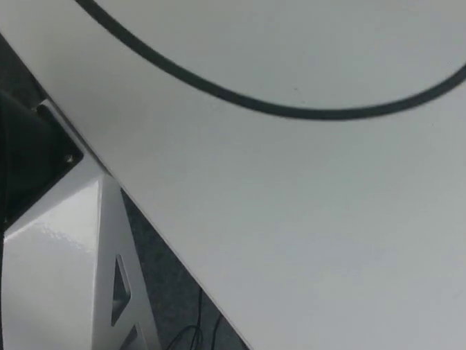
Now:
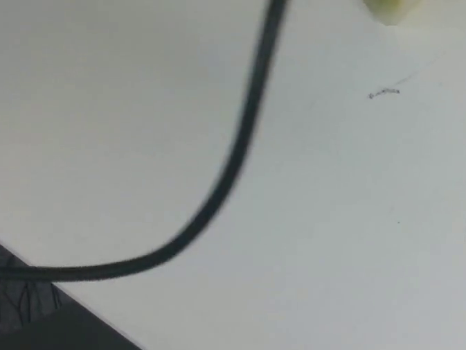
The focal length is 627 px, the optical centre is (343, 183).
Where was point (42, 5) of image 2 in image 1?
[317, 142]
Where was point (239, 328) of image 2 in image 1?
out of view
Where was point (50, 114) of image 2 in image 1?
[305, 231]
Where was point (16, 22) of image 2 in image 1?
[294, 151]
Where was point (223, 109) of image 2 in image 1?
[456, 257]
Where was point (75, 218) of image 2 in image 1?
[307, 325]
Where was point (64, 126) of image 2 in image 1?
[314, 243]
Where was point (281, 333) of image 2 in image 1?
out of view
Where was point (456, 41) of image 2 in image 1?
out of view
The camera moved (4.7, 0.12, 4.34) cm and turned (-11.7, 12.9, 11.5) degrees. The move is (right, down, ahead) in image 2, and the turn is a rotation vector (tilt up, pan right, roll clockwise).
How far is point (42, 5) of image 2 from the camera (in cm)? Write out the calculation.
Same point in image 1: (317, 142)
Lens distortion: small
Without the rotation = (317, 142) rotated by (11.7, -12.9, -11.5) degrees = (147, 27)
Shift in x = 147 - 42 = 105 px
Pixels from centre = 147 - 343 = -196 px
Depth = (focal length × move right - pixels from centre × move ahead) / shift = (627 × 4.7 - (-196) × 4.34) / 105 = (2946.9 - (-850.64)) / 105 = 3797.54 / 105 = 36.2 cm
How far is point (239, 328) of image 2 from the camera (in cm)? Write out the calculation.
Same point in image 1: out of view, so can't triangulate
Depth by eye ≈ 32.3 cm
